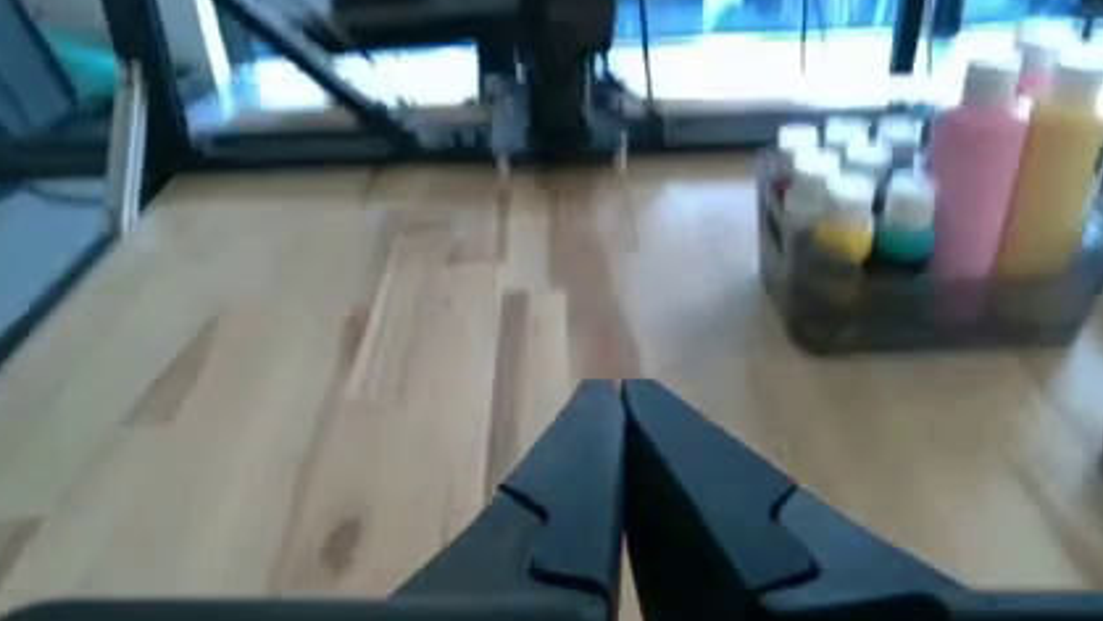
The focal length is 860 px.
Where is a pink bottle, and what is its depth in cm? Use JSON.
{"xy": [980, 161], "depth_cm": 47.5}
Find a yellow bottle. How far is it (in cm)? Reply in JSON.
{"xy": [1059, 161], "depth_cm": 47.1}
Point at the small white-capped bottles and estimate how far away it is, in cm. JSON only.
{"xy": [843, 214], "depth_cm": 48.2}
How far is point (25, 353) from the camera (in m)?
0.55
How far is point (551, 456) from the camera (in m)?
0.08
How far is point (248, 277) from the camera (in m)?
0.62
